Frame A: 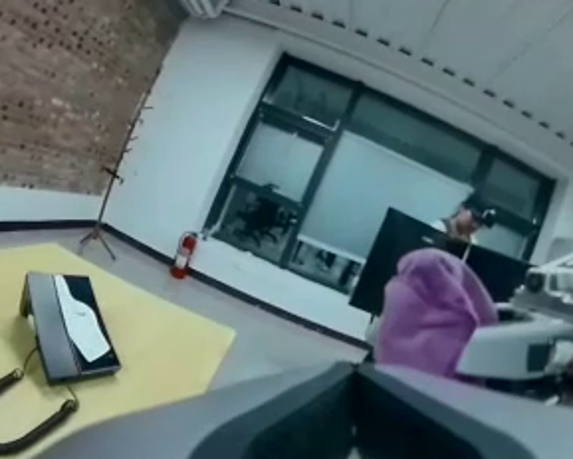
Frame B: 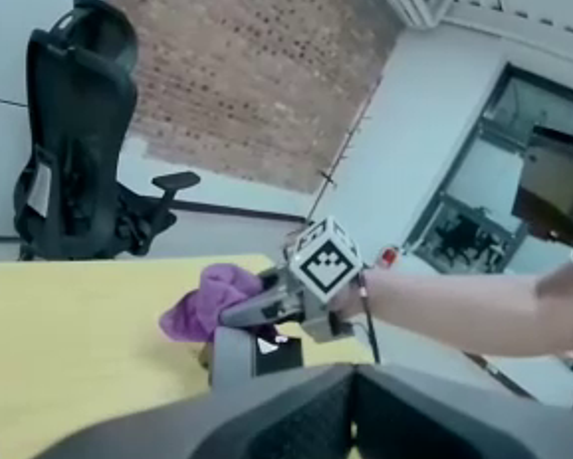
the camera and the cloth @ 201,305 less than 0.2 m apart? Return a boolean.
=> false
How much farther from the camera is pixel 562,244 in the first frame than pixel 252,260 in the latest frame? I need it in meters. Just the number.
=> 1.59
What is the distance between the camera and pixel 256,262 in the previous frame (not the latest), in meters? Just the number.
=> 2.97
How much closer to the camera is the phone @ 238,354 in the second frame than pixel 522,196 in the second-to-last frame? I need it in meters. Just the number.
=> 2.45
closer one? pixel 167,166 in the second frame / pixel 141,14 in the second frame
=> pixel 141,14 in the second frame
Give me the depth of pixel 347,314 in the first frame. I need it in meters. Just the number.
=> 2.87
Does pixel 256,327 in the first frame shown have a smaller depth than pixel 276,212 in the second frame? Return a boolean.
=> true
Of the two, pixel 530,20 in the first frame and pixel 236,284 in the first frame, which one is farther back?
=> pixel 236,284 in the first frame
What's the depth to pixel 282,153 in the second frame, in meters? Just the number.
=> 2.72
